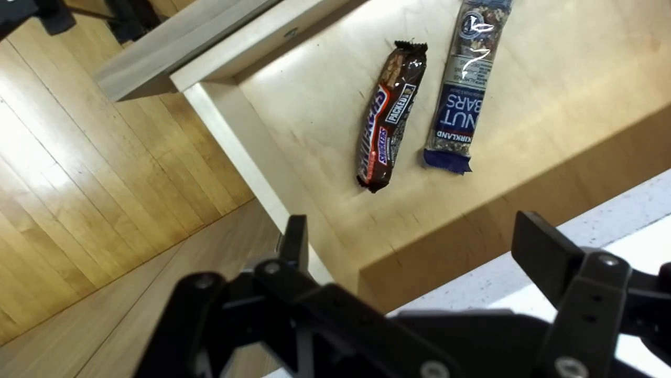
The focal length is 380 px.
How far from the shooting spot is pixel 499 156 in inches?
13.81

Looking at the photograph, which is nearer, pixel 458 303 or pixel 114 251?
pixel 458 303

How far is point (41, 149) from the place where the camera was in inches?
41.12

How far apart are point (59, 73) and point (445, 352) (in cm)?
121.1

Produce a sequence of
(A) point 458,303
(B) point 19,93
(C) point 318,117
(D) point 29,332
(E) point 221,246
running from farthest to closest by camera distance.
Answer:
(D) point 29,332 > (B) point 19,93 > (E) point 221,246 > (C) point 318,117 > (A) point 458,303

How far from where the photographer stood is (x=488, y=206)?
363 mm

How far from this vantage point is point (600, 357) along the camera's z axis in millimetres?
73

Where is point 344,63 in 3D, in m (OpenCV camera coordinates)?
(0.005, -0.107, 0.328)

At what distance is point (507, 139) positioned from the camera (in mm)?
347

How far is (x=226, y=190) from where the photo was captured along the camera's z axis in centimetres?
107.3

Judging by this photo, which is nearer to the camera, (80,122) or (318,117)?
(318,117)

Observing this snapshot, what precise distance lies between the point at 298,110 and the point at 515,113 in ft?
0.630

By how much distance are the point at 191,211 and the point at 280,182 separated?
0.880 m

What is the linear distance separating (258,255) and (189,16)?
0.435 m

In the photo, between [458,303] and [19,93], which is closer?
[458,303]

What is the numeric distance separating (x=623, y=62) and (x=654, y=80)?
0.033 metres

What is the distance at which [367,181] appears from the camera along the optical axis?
0.332 m

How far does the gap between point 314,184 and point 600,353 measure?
293 millimetres

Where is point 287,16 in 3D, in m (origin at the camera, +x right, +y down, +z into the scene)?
(-0.031, -0.104, 0.232)

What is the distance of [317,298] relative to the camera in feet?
0.309

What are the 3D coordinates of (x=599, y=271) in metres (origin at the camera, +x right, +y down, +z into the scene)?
(0.076, 0.024, 0.112)

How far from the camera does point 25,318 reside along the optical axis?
1.199 m

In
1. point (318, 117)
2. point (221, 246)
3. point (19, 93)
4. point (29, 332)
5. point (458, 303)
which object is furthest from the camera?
point (29, 332)
